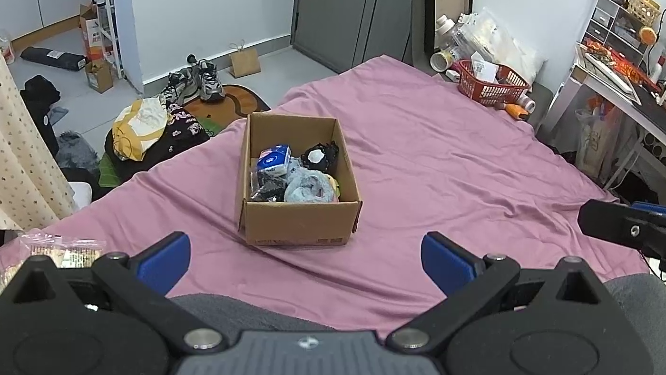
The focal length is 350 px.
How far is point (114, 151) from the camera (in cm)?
105.6
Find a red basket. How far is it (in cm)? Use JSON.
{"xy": [489, 93], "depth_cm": 85.0}
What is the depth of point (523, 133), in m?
0.762
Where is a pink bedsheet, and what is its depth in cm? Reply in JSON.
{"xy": [449, 164], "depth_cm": 65.1}
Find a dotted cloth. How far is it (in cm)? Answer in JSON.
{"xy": [2, 147], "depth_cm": 41.7}
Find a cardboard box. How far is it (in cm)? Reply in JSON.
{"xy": [267, 222], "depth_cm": 44.5}
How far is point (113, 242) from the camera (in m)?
0.453
